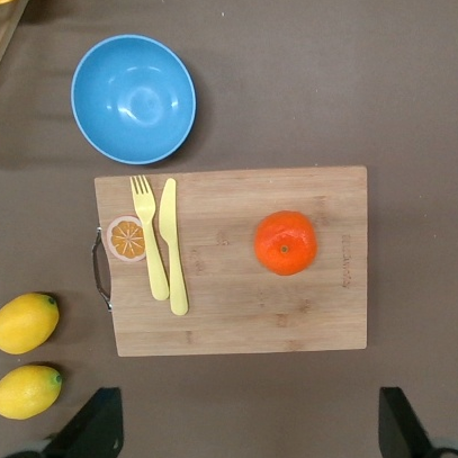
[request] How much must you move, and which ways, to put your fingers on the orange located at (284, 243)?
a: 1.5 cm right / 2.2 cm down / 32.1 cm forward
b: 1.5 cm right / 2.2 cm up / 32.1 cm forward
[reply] b
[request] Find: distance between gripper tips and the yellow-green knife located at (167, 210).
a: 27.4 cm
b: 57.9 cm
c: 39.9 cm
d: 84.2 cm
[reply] c
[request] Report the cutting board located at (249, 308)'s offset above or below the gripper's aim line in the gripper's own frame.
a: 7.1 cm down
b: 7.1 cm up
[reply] a
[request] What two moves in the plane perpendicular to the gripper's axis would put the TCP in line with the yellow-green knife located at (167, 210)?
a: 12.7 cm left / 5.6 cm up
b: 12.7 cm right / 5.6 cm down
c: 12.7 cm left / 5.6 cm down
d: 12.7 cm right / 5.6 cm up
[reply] a
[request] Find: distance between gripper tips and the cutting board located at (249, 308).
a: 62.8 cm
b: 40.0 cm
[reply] b
